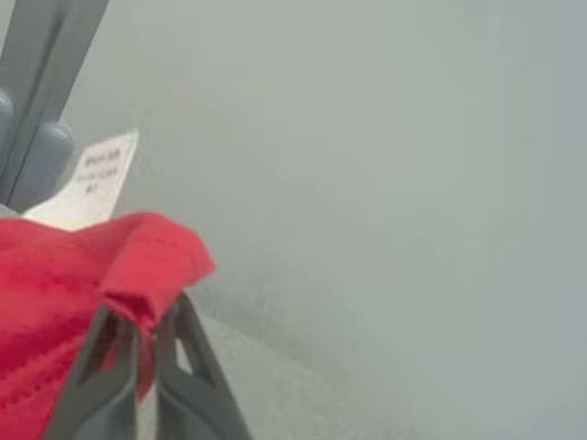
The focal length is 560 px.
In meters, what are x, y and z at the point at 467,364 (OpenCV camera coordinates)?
(0.193, 0.168, 0.714)

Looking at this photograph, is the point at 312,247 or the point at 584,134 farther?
the point at 312,247

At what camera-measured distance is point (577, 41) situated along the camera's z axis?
0.490 meters

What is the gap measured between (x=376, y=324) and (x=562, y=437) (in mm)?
300

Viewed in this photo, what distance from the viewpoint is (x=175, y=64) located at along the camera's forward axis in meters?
0.494

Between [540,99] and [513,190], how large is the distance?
0.286 feet

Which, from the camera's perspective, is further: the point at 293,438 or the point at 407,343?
the point at 407,343

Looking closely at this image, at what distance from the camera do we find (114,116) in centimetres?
52.4

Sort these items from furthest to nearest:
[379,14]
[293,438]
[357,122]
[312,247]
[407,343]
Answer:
[407,343], [312,247], [357,122], [379,14], [293,438]

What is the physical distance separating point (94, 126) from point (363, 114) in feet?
0.816

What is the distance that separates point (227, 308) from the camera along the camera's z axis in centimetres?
67.2

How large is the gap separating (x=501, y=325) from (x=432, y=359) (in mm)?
86

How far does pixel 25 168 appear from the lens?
1.838 feet

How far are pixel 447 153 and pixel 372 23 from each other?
0.138 meters

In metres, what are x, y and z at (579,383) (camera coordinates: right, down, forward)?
(0.312, 0.186, 0.724)

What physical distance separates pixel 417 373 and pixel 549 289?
0.176 meters

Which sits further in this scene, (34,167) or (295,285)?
(295,285)

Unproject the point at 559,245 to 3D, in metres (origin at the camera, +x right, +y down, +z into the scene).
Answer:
(0.239, 0.026, 0.607)

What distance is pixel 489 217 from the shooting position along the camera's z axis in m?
0.589

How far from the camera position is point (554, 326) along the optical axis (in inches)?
26.50

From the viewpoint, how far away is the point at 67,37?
0.478m

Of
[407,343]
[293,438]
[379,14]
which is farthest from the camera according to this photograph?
[407,343]

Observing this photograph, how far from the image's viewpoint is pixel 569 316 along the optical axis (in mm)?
661
